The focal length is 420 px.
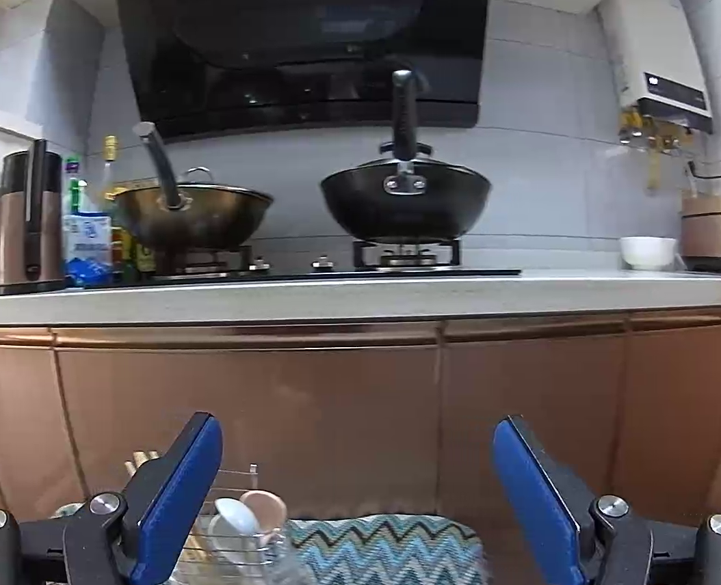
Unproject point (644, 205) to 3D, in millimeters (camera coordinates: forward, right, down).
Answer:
(1097, 899, -284)

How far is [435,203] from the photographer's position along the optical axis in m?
0.672

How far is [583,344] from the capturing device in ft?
1.760

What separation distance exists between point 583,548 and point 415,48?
103.7 cm

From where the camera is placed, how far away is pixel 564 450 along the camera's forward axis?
549mm

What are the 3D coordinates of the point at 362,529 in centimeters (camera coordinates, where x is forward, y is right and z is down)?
(50.1, 0.3, 31.6)

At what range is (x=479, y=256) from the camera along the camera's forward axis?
1107 mm

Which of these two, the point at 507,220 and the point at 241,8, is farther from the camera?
the point at 507,220

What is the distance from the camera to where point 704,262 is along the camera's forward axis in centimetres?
89.9

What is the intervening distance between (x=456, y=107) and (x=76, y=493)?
1.190 m

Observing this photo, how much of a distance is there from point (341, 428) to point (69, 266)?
2.061 feet

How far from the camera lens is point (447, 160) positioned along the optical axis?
1.086 m

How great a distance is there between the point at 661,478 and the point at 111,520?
82.3 cm

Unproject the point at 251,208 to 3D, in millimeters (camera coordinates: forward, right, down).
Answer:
(769, -205, -159)

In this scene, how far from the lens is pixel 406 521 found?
1.683 ft

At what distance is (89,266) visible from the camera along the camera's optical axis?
0.748m

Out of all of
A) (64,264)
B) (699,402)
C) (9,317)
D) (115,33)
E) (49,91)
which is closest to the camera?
(9,317)

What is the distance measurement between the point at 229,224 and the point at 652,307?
740 mm

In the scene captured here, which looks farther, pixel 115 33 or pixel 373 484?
pixel 115 33

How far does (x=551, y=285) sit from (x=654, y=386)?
0.275m

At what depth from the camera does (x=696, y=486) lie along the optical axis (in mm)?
566

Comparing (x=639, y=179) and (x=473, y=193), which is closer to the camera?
(x=473, y=193)

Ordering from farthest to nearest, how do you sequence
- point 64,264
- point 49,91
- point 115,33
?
1. point 115,33
2. point 49,91
3. point 64,264
